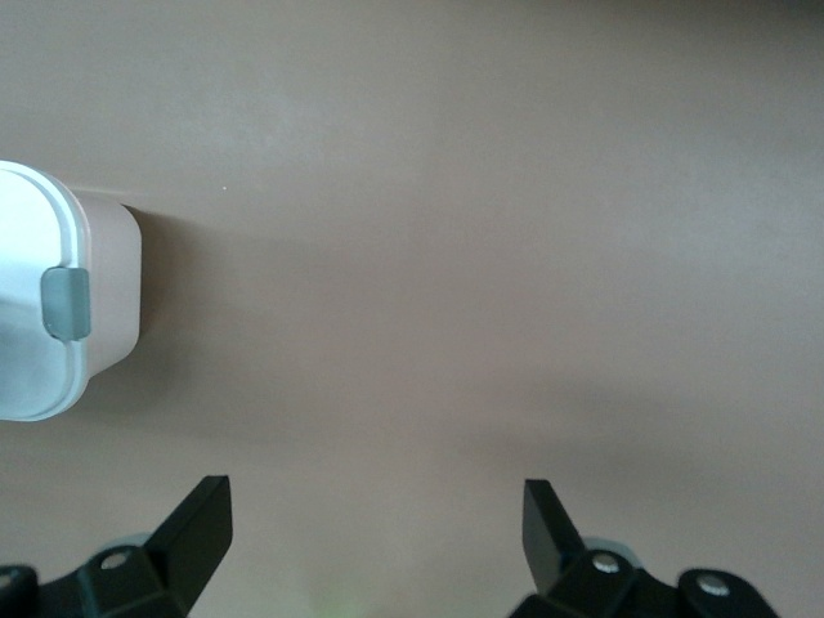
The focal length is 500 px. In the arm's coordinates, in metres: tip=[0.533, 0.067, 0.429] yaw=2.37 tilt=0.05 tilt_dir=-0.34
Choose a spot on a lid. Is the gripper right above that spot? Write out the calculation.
Lid: at (44, 276)
Going straight down, the gripper lands at: (418, 312)
Offset right in the picture ≈ -0.327 m
Offset up in the picture ≈ 0.056 m
Picture right, in the arm's axes = (cos(yaw), sin(yaw)) = (cos(2.37), sin(2.37)) = (-0.717, 0.697)
Picture up, in the arm's axes = (-sin(yaw), cos(yaw)) = (-0.697, -0.717)
Move = offset right × picture right + offset up × picture up = -0.327 × (-0.717, 0.697) + 0.056 × (-0.697, -0.717) = (0.195, -0.268) m
Target = tip + move = (0.533, 0.067) + (0.195, -0.268) = (0.728, -0.201) m
Length of the move = √(0.195² + (-0.268)²) = 0.331 m
Lined up (within 0.02 m)? 0.331 ≥ 0.02, so no
